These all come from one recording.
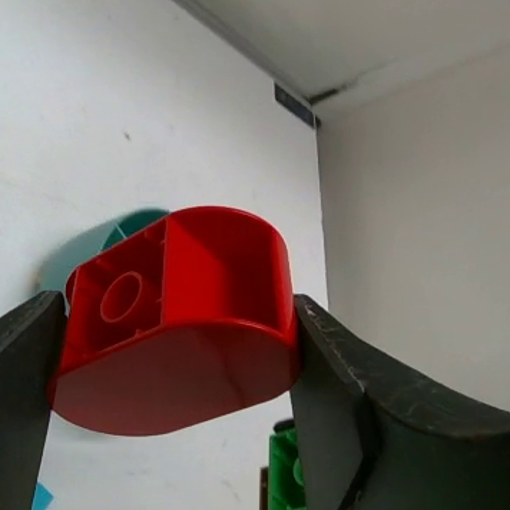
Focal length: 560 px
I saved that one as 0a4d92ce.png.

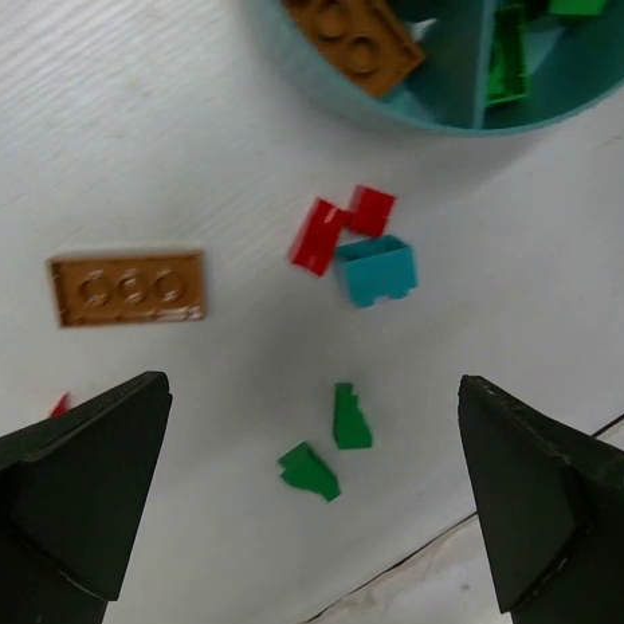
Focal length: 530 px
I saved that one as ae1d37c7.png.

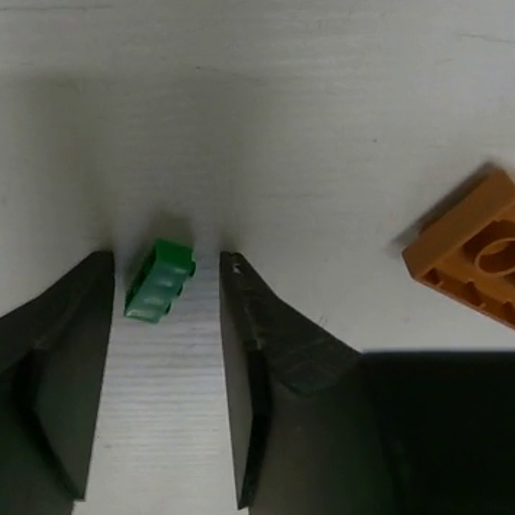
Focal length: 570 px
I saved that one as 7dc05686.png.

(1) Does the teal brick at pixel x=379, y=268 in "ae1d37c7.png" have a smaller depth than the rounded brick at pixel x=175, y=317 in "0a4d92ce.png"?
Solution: No.
